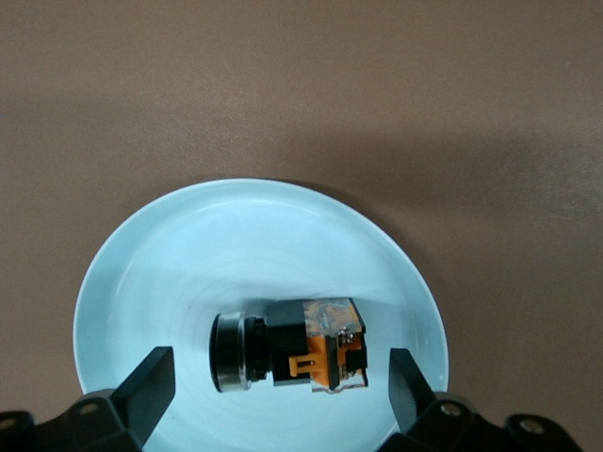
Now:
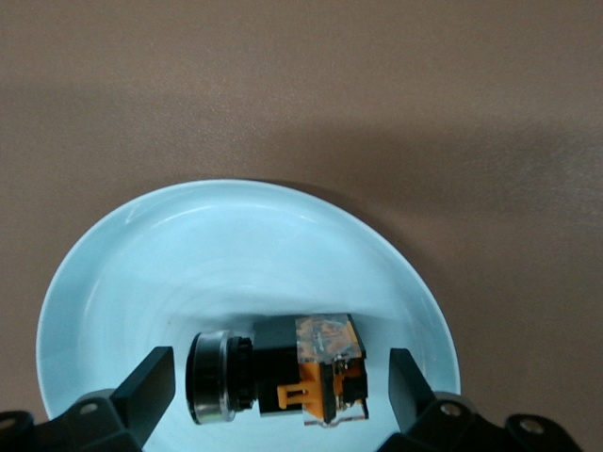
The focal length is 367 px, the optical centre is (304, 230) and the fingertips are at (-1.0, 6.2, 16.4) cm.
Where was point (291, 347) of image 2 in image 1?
[300, 324]
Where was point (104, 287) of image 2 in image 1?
[131, 277]
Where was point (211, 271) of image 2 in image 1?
[228, 261]
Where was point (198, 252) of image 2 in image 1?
[216, 244]
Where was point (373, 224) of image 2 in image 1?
[372, 218]
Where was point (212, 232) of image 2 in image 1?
[229, 225]
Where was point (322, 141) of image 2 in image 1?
[327, 145]
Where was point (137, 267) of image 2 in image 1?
[161, 258]
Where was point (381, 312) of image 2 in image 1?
[379, 296]
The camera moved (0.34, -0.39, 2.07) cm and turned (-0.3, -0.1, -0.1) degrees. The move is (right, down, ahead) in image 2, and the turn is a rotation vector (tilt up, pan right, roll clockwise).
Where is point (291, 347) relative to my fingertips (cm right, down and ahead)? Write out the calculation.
In image 1: (300, 324)
Lens distortion: small
Without the rotation = (300, 324) rotated by (0.3, 0.1, 0.1) degrees = (300, 322)
Parallax in y = 322 - 347 = -25 px
Pixels from centre = 322 - 230 = 92 px
Depth = (focal length * move down - pixels from centre * move ahead) / parallax = (367 * (-0.39) - 92 * 2.07) / (-25) = (-143.13 - 190.44) / (-25) = -333.57 / (-25) = 13.3 cm
Right of the camera = (x - centre x) * depth / focal length = (291 - 304) * 13.3 / 367 = -0.5 cm
Down from the camera = (y - centre y) * depth / focal length = (347 - 230) * 13.3 / 367 = 4.2 cm
Offset = (right, down, depth) - fingertips = (-0.5, 4.2, 13.3) - (-1.0, 6.2, 16.4) = (0.5, -2.0, -3.1) cm
Between the fingers? no
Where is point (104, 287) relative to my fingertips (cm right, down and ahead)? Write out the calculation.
In image 1: (131, 277)
Lens distortion: small
Without the rotation = (131, 277) rotated by (0.3, 0.1, 0.1) degrees = (132, 275)
Parallax in x = 132 - 104 = 28 px
Pixels from centre = 132 - 304 = -172 px
Depth = (focal length * move right - pixels from centre * move ahead) / parallax = (367 * 0.34 - (-172) * 2.07) / 28 = (124.78 - (-356.04)) / 28 = 480.82 / 28 = 17.2 cm
Right of the camera = (x - centre x) * depth / focal length = (104 - 304) * 17.2 / 367 = -9.4 cm
Down from the camera = (y - centre y) * depth / focal length = (287 - 230) * 17.2 / 367 = 2.7 cm
Offset = (right, down, depth) - fingertips = (-9.4, 2.7, 17.2) - (-1.0, 6.2, 16.4) = (-8.4, -3.5, 0.8) cm
Between the fingers? no
